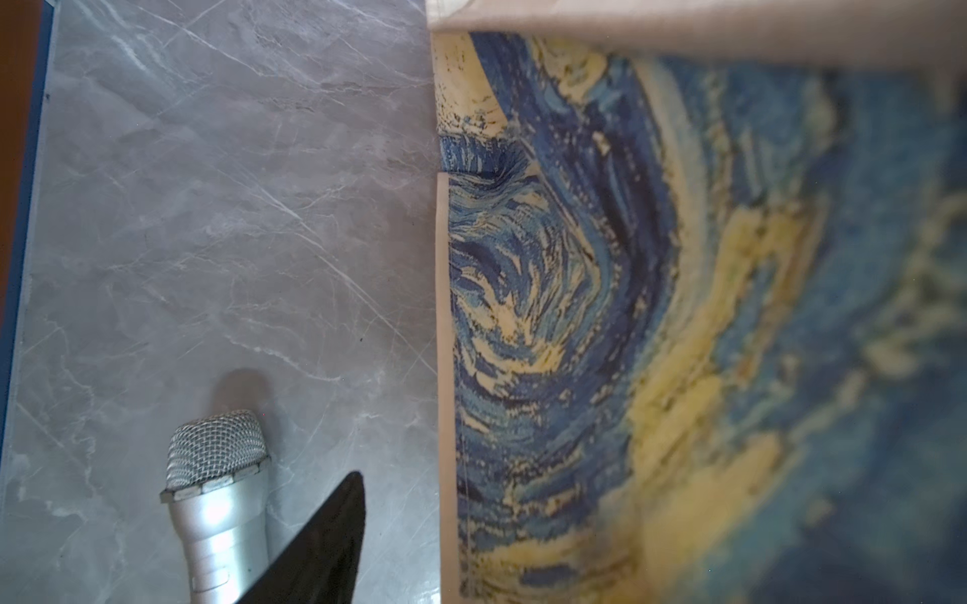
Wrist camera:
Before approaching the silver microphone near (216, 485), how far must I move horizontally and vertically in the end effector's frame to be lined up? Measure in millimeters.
Go 132 mm to the left and 70 mm down.
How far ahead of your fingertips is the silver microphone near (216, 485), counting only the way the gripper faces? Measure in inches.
2.0 in or so.
